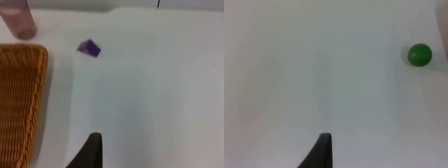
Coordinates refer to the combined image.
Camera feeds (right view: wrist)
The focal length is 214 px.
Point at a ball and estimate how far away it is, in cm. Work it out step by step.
Position in the image: (419, 54)
Opposite edges: (418, 43), (420, 66)
Span in the image = √((420 − 418)² + (66 − 43)²) = 23 px
Physical span ≈ 4.4 cm
Depth = focal length × physical span ÷ span in the image = 214 × 4.4 ÷ 23 = 40.9 cm
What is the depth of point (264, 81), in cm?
41.9
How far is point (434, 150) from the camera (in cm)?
39.3
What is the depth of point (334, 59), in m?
0.441
